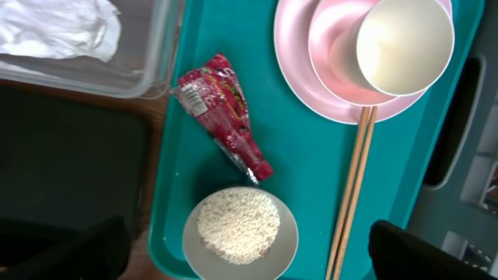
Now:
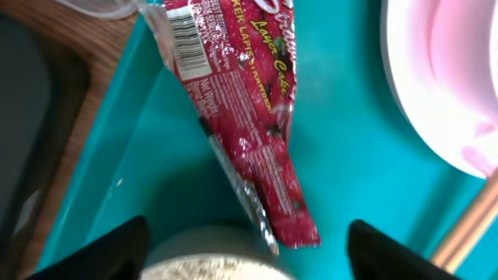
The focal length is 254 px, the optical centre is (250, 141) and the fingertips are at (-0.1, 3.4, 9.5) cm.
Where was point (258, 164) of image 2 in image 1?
[239, 145]
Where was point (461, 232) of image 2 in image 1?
[357, 152]
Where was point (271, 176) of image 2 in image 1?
[246, 149]
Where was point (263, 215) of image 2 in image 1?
[244, 168]
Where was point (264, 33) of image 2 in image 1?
[227, 85]
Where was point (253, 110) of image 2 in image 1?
[231, 121]
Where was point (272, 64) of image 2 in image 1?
[234, 98]
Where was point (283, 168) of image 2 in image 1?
[250, 144]
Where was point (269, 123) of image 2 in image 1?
[240, 125]
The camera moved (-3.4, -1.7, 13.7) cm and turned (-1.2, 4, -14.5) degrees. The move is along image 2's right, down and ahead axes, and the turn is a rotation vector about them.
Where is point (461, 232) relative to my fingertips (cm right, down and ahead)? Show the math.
Same point in image 1: (357, 152)
Lens distortion: small
With the camera's turn undone = (357, 152) rotated by (1.2, -4, 14.5) degrees = (331, 170)
Disparity in x = 331 - 461 = -130 px
Pixels from centre = 331 - 250 = 81 px
Depth = (focal length * move right - pixels from centre * move ahead) / disparity = (254 * (-3.4) - 81 * 13.7) / (-130) = (-863.6 - 1109.7) / (-130) = -1973.3 / (-130) = 15.2 cm
Right of the camera: about 12.8 cm
Down from the camera: about 5.6 cm
From the fingertips = (right, down, depth) - fingertips = (12.8, 5.6, 15.2) - (-0.1, 3.4, 9.5) = (12.9, 2.2, 5.7) cm
Would closing now pinch that exact spot? no
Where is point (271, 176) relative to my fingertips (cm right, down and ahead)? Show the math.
Same point in image 1: (246, 149)
Lens distortion: small
With the camera's turn undone = (246, 149) rotated by (1.2, -4, 14.5) degrees = (227, 140)
Disparity in x = 227 - 271 = -44 px
Pixels from centre = 227 - 250 = -23 px
Depth = (focal length * move right - pixels from centre * move ahead) / disparity = (254 * (-3.4) - (-23) * 13.7) / (-44) = (-863.6 - (-315.1)) / (-44) = -548.5 / (-44) = 12.5 cm
Right of the camera = (x - centre x) * depth / focal length = (271 - 250) * 12.5 / 254 = 1.0 cm
Down from the camera = (y - centre y) * depth / focal length = (176 - 141) * 12.5 / 254 = 1.7 cm
From the fingertips = (right, down, depth) - fingertips = (1.0, 1.7, 12.5) - (-0.1, 3.4, 9.5) = (1.1, -1.7, 3.0) cm
Would closing now pinch that exact spot? no
